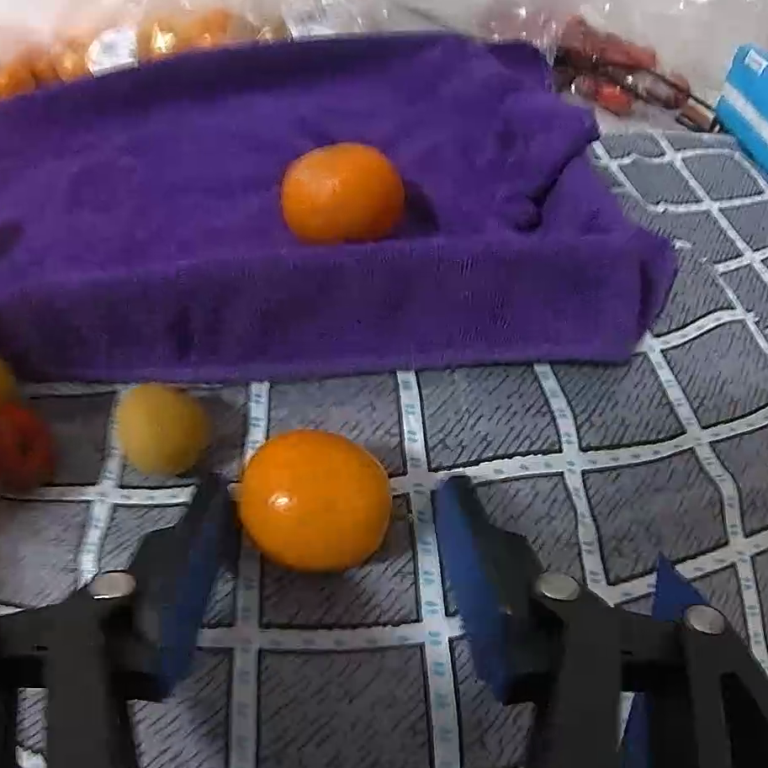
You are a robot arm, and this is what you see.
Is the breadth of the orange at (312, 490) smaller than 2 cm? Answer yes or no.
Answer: No.
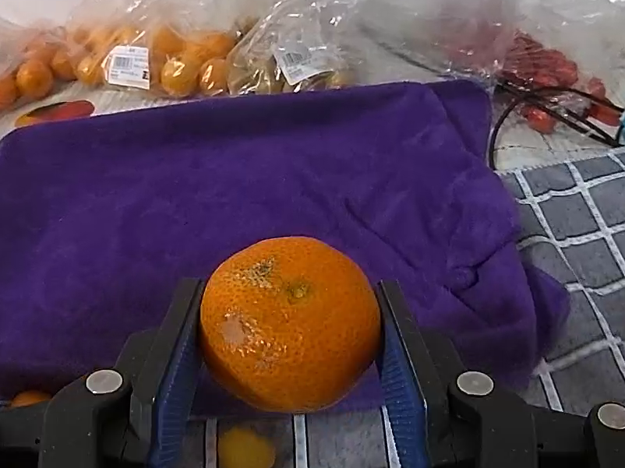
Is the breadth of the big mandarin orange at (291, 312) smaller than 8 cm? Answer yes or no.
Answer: Yes.
